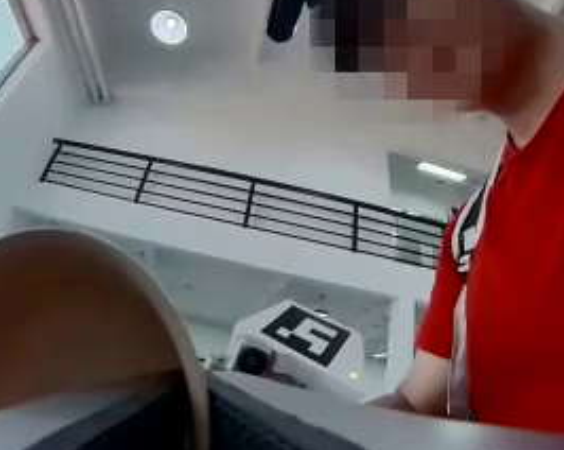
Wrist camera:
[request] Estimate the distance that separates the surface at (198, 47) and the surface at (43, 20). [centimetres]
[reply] My estimate is 250.8 cm.
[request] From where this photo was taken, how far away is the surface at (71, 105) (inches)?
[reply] Its depth is about 153.4 in.
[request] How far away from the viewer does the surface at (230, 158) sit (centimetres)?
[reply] Maybe 440.3 cm.
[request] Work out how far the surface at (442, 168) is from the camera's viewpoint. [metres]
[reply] That's 5.736 m.
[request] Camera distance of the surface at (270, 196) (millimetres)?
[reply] I'd say 4341 mm.
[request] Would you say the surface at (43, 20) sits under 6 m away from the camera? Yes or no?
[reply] yes
